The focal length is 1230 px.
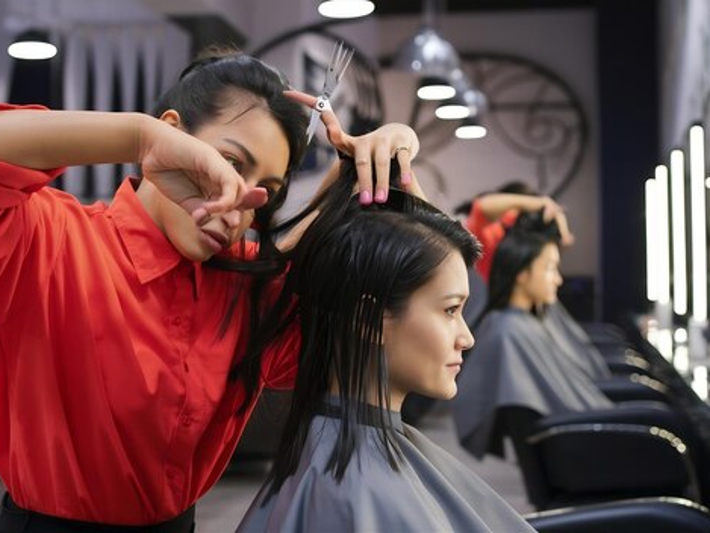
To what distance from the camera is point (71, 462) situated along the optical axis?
1250 millimetres

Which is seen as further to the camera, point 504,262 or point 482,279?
point 482,279

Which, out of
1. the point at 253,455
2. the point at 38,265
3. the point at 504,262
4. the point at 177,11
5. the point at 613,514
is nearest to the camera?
the point at 38,265

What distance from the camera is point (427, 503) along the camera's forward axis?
1.34 metres

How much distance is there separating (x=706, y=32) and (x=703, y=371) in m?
2.68

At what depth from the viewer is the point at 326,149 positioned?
6.11m

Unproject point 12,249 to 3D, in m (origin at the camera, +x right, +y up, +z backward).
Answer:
(-0.32, 0.02, -1.15)

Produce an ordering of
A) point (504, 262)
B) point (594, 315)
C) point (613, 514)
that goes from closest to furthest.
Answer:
point (613, 514), point (504, 262), point (594, 315)

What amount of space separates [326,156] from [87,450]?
5.18 metres

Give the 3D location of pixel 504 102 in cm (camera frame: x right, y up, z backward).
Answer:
(124, 136, -1018)

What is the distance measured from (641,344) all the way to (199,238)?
477cm

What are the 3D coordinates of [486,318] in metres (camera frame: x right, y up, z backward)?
(0.41, -0.16, -3.84)

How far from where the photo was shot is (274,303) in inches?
52.8

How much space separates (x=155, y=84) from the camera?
7372 mm

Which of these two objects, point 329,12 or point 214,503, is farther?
point 329,12

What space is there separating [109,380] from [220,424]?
0.14 meters

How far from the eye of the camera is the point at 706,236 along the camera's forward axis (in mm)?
4459

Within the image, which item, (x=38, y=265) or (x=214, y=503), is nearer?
(x=38, y=265)

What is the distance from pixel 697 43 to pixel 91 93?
3.44m

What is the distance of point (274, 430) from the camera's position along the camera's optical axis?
1496mm

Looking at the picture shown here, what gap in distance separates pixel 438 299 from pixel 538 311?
8.80ft

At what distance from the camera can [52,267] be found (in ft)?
4.08

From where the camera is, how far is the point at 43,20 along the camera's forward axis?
6738mm
